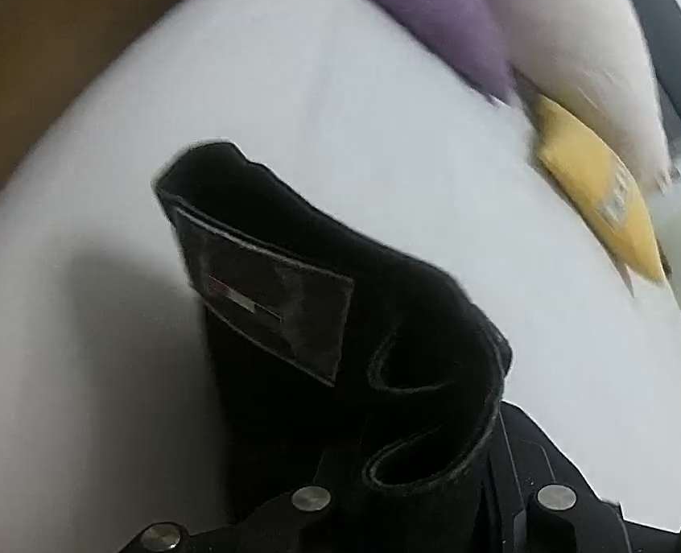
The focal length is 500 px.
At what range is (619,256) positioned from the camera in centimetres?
101.9

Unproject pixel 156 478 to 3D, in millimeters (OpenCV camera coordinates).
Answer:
(-88, 90, 204)

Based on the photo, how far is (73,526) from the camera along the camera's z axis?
16.6 cm

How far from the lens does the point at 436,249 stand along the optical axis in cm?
48.0

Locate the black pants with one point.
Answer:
(317, 271)

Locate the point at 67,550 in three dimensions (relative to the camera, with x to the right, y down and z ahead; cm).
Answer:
(-11.8, 10.8, 15.7)

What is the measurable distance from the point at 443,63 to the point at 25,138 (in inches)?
34.81

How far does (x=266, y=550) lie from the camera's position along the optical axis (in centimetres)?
6.8

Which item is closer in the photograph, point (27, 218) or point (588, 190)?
point (27, 218)

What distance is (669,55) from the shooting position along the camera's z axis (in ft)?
5.987

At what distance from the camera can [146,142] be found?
29.5 centimetres

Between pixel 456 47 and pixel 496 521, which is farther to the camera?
pixel 456 47

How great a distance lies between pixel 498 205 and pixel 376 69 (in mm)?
253

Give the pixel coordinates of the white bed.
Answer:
(44, 254)

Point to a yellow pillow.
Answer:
[600, 191]

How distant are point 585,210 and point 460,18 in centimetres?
48.4

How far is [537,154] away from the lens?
3.276ft

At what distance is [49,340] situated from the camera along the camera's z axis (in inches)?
7.87

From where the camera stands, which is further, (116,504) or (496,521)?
(116,504)

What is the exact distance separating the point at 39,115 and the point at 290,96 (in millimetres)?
834
